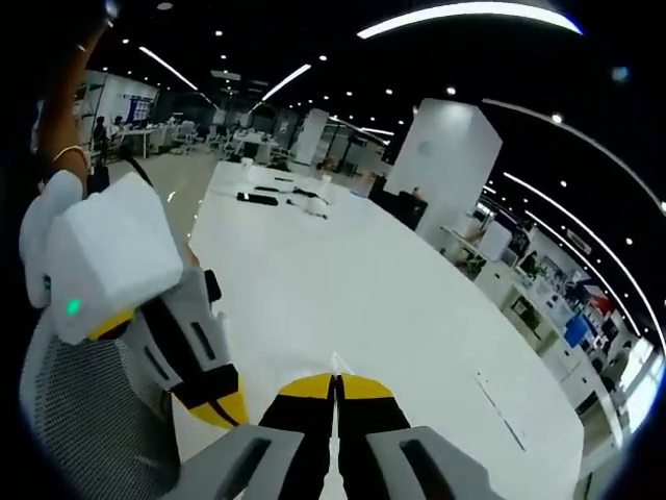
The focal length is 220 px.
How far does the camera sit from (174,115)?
325.9 centimetres

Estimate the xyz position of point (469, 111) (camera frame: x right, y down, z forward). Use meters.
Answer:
(1.568, -1.775, 1.709)

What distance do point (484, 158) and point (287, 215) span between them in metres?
2.643

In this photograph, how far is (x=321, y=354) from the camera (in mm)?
334

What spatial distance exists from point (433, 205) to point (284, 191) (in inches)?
77.38

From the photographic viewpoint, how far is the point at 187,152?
359.1 centimetres

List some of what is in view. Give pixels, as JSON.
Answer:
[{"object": "mesh chair", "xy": [94, 426]}]

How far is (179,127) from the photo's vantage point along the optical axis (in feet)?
10.898

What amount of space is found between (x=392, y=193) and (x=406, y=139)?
2.710 feet

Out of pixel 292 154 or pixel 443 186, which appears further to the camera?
pixel 292 154

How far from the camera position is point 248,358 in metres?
0.276

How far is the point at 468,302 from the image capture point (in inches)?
29.49

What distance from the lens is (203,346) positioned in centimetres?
11.3

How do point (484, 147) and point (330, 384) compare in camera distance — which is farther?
point (484, 147)

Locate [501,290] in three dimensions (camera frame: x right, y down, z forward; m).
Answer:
(1.576, 0.234, 1.632)

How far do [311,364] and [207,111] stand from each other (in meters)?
5.950

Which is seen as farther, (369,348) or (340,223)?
(340,223)

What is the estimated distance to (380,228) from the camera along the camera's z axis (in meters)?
1.065
